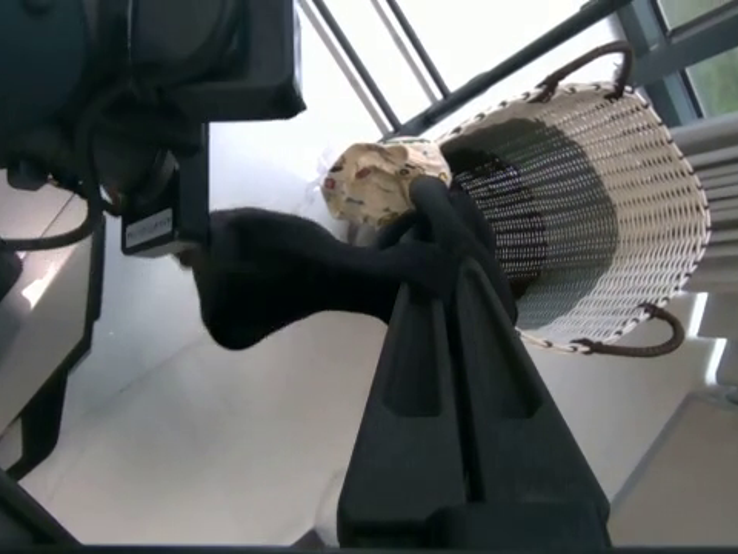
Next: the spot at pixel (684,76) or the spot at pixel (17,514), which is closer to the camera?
The spot at pixel (17,514), it seems.

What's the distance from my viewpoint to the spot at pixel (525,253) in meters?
1.00m, roughly.

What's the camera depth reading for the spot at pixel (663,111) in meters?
About 1.29m.

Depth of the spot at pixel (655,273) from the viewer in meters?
0.74m from the camera.

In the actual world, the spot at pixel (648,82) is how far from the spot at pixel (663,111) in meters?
0.13m

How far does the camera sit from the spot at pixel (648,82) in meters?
It's 1.21m away.

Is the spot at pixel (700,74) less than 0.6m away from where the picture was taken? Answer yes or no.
No

